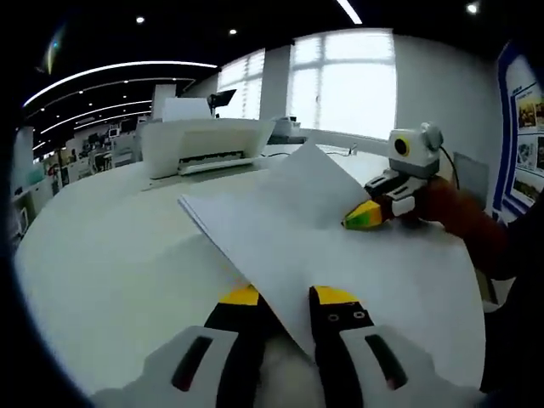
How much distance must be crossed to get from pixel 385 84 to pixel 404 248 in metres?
2.485

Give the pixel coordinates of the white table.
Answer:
(110,256)

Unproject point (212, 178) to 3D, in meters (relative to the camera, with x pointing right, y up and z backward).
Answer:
(-0.174, 0.062, -0.408)

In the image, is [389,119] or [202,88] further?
[202,88]

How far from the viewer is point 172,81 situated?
11.835 feet

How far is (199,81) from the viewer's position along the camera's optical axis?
13.888 ft

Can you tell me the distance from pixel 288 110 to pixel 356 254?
299.2 centimetres

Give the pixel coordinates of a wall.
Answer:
(455, 106)

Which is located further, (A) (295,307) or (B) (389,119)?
(B) (389,119)

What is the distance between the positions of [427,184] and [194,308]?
29.4 cm

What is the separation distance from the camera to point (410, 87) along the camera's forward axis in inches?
57.72

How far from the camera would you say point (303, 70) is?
231.5 cm

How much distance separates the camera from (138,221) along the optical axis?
19.4cm

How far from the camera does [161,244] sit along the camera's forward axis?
0.528 feet

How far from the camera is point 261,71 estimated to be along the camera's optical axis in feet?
9.260

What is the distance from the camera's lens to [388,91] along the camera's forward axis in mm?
1676

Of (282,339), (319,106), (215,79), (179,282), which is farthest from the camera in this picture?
(215,79)

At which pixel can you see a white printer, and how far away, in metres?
[204, 145], 0.472 metres

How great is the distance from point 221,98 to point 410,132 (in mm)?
2899

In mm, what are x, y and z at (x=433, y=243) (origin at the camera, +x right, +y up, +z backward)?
(212, -56, -183)
